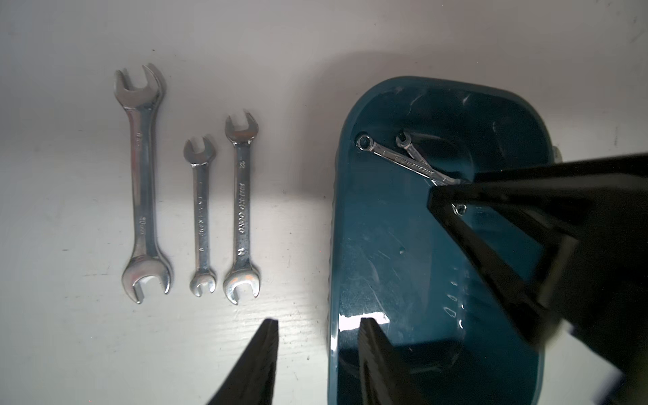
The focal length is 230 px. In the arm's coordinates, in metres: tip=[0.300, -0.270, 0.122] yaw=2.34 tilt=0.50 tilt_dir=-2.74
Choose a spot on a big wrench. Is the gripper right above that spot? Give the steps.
Big wrench: pixel (244, 274)
Where the gripper would land: (297, 258)
Gap right in the picture ≈ -0.044 m
Gap up in the picture ≈ -0.009 m
Picture right, in the arm's axes = (cos(yaw), sin(yaw)) = (cos(2.34), sin(2.34)) = (-0.696, 0.718)
Picture up, in the arm's axes = (-sin(yaw), cos(yaw)) = (-0.718, -0.696)
Move = gap right × picture right + gap up × picture up = -0.044 × (-0.696, 0.718) + (-0.009) × (-0.718, -0.696) = (0.037, -0.025) m
Goal = tip + move = (0.300, -0.270) + (0.037, -0.025) = (0.337, -0.295) m
Length of the move = √(0.037² + (-0.025)²) = 0.045 m
Lined up (within 0.02 m)? 0.045 ≥ 0.02, so no
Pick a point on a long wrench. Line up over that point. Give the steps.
Long wrench: pixel (365, 144)
Where the gripper would land: (297, 258)
Gap right in the picture ≈ 0.062 m
Gap up in the picture ≈ 0.096 m
Picture right, in the arm's axes = (cos(yaw), sin(yaw)) = (cos(2.34), sin(2.34)) = (-0.696, 0.718)
Picture up, in the arm's axes = (-sin(yaw), cos(yaw)) = (-0.718, -0.696)
Move = gap right × picture right + gap up × picture up = 0.062 × (-0.696, 0.718) + 0.096 × (-0.718, -0.696) = (-0.112, -0.022) m
Goal = tip + move = (0.300, -0.270) + (-0.112, -0.022) = (0.188, -0.292) m
Length of the move = √((-0.112)² + (-0.022)²) = 0.114 m
Lined up before the move (within 0.02 m)? 0.114 ≥ 0.02, so no
